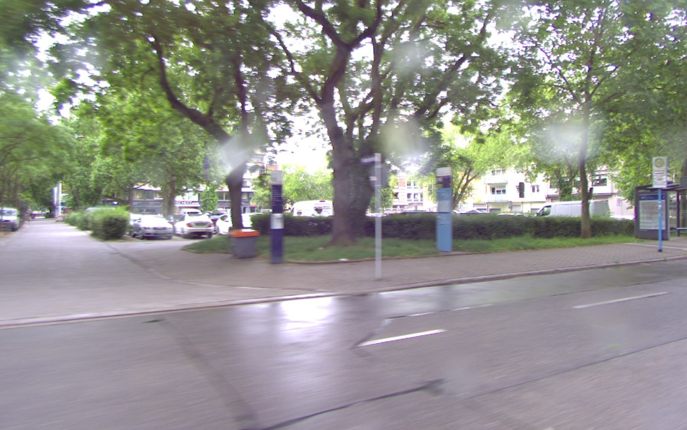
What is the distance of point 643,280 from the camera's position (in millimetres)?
10147

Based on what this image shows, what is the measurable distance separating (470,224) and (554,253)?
4976 millimetres

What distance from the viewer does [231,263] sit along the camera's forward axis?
1234 cm

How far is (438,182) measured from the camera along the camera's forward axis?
1584 centimetres

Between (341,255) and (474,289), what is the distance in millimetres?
4971

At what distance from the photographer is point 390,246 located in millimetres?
14376

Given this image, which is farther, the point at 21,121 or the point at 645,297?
the point at 21,121

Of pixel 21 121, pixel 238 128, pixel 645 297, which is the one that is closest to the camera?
pixel 645 297

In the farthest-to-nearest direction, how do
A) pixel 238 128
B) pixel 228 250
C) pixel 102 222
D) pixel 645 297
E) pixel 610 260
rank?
pixel 102 222, pixel 238 128, pixel 228 250, pixel 610 260, pixel 645 297

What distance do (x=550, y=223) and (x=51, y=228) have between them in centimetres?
3536

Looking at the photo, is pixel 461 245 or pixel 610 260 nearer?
pixel 610 260

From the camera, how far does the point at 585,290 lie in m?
8.77

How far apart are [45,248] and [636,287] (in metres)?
19.9

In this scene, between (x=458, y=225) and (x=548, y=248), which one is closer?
(x=548, y=248)

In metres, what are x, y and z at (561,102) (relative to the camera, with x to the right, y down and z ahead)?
(11.74, -5.81, 24.59)

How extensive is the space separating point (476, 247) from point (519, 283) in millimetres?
6137

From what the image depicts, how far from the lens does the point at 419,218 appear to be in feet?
61.7

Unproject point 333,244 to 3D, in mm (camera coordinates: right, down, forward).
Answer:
(-326, 871, 14154)

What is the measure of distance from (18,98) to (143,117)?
5832 millimetres

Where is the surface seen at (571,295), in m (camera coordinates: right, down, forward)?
(4.12, 1.39, 8.38)

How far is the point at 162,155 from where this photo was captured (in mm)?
45404

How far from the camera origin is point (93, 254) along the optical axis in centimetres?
1569

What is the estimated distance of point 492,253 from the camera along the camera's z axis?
48.3ft
